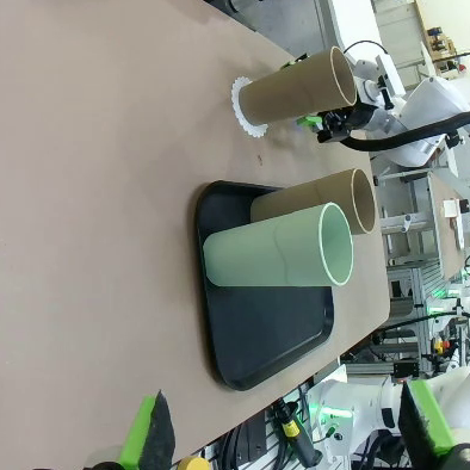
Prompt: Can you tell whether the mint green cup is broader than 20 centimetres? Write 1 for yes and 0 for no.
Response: 0

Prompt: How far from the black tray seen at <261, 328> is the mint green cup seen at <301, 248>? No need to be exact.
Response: Around 20 centimetres

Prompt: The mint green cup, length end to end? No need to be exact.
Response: Around 17 centimetres

